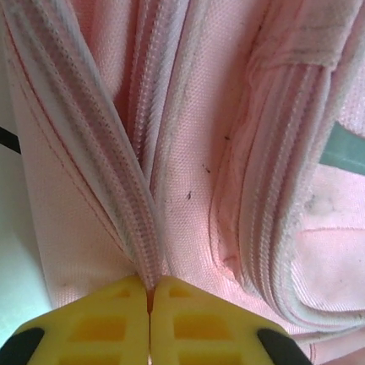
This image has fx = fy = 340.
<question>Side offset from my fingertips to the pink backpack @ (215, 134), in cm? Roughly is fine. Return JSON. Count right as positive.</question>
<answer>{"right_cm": 2}</answer>
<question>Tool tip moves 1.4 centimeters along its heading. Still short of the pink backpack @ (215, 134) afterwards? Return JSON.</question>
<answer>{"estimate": true}</answer>
